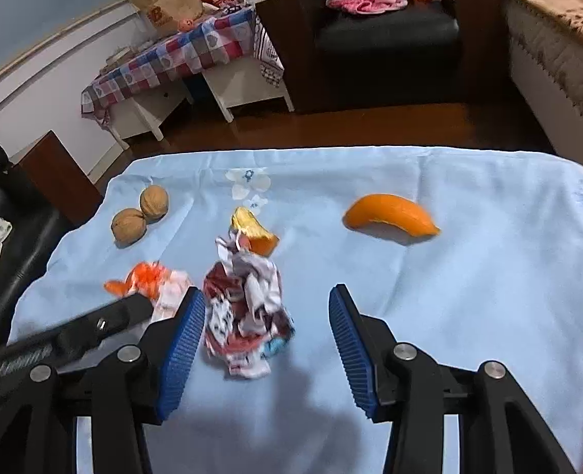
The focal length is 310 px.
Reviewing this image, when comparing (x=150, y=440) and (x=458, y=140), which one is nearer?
(x=150, y=440)

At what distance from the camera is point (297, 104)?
1284 millimetres

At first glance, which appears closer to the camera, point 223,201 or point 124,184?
point 223,201

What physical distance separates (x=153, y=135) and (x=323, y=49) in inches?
51.65

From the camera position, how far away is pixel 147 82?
1362 mm

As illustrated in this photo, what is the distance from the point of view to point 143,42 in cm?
156.7

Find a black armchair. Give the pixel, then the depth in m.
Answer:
(383, 22), 0.898 m

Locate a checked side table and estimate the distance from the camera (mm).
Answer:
[179,57], 1209 mm

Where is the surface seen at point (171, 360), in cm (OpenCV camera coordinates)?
(-3.3, 3.5, 7.8)

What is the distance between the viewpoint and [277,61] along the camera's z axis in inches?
43.66

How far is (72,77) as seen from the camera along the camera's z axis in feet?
4.64

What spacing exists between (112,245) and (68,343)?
22.1 centimetres

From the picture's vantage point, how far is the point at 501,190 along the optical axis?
184mm

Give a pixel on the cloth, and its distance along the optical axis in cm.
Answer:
(475, 302), 15.7 cm

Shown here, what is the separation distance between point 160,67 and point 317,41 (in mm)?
791

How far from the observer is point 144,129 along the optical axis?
1.71m

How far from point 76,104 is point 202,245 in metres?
1.94

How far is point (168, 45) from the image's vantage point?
1.17 meters

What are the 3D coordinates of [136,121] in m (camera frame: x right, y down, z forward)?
(-0.949, -0.701, 1.666)

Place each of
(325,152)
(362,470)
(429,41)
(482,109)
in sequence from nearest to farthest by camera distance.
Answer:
(362,470) → (325,152) → (429,41) → (482,109)
